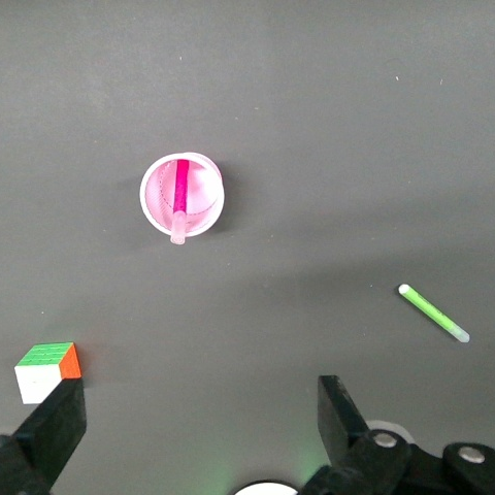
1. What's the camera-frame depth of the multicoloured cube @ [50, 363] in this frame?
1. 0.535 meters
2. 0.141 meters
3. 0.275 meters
1.
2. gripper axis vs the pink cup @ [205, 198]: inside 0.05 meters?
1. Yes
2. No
2.
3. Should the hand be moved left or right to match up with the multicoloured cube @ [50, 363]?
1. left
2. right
1.
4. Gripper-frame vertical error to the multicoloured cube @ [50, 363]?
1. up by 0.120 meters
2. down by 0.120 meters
2.
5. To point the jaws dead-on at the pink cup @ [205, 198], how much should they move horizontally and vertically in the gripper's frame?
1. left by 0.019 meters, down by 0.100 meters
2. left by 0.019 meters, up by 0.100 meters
2.
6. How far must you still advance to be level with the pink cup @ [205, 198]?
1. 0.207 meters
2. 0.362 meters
2.
